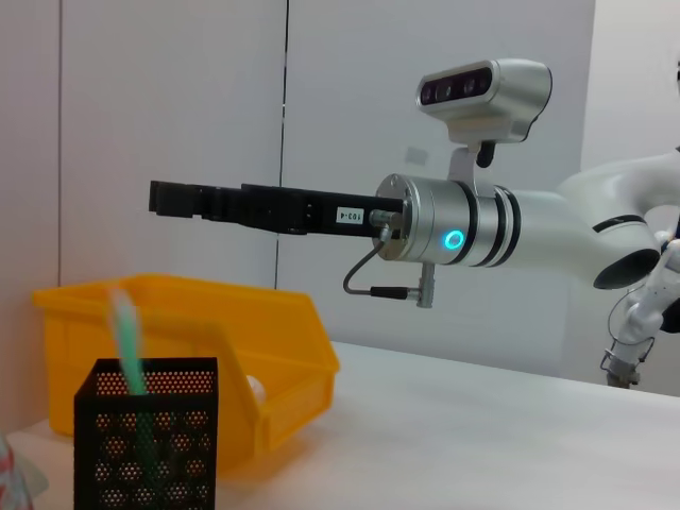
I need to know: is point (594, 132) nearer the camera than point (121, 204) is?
No
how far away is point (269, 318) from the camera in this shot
About 59.8 centimetres
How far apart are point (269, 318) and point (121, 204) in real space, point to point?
About 20.0 centimetres
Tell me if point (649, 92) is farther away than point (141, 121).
Yes
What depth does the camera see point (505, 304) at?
About 85.8 centimetres
